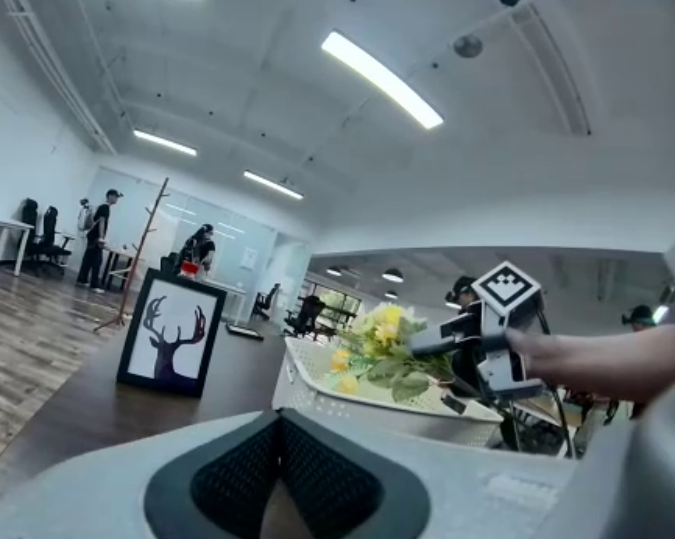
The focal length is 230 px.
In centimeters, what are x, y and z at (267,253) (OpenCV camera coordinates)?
(-150.2, -37.5, 495.6)

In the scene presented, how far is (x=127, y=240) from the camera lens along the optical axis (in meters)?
3.426

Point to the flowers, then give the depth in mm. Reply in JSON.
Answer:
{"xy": [385, 345], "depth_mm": 351}

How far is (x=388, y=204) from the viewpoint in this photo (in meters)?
4.098

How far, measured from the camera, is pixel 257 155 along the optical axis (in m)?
4.477

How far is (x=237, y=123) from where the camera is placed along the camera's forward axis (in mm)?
3718

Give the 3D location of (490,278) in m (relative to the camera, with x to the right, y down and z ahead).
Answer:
(0.215, 0.008, 0.319)

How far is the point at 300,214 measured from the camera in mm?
5365

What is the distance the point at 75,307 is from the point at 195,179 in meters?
3.520

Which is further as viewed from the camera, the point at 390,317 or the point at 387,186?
the point at 387,186

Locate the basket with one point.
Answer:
(373, 394)

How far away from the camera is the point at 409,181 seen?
381.4cm

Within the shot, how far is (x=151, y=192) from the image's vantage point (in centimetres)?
375.7

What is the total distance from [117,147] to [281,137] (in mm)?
3587

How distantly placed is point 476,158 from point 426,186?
811 mm

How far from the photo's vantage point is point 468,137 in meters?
2.856

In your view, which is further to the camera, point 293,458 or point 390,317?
point 390,317

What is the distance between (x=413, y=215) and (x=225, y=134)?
145.04 inches

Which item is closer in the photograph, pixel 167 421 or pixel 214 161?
pixel 167 421
